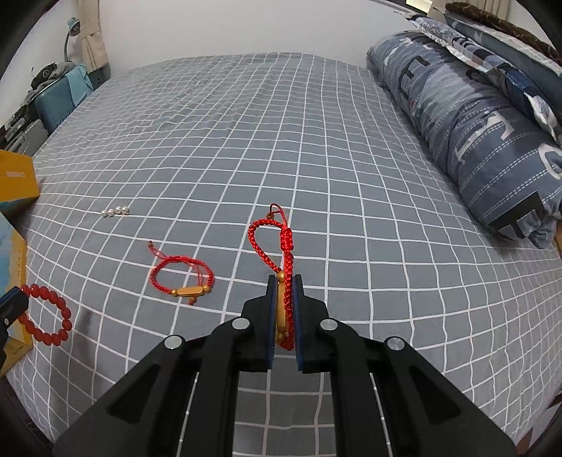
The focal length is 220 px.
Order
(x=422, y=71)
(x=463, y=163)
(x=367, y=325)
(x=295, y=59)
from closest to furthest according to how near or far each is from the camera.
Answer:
(x=367, y=325), (x=463, y=163), (x=422, y=71), (x=295, y=59)

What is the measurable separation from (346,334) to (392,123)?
63.8 centimetres

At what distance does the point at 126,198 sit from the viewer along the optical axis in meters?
0.280

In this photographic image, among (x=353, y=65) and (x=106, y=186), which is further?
(x=353, y=65)

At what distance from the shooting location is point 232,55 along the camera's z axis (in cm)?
72.1

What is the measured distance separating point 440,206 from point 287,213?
0.286 m

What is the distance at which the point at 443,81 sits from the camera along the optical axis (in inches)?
12.48

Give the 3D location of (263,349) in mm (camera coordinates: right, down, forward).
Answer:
(-8, 40, 63)

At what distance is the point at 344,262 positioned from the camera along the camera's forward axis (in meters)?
0.240

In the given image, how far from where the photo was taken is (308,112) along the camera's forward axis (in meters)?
0.499

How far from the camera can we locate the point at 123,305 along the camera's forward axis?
0.181 metres

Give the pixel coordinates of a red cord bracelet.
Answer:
[286, 246]

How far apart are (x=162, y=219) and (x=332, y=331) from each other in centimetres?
27.1

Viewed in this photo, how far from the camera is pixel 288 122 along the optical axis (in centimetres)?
45.6

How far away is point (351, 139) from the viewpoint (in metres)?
0.432

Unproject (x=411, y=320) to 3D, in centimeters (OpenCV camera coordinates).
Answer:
(13.7, 10.0, 19.4)

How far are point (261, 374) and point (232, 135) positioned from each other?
417 mm

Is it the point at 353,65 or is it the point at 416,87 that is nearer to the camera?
the point at 416,87
